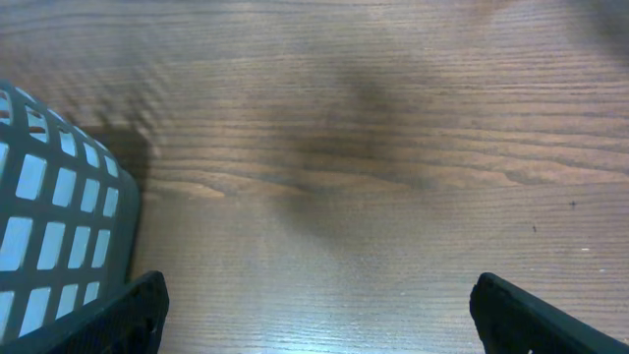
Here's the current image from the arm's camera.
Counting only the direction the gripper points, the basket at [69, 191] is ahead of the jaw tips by 3.8 inches.
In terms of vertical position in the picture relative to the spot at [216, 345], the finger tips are further up.
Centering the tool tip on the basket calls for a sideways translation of 5.9 inches left.
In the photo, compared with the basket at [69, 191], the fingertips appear lower.
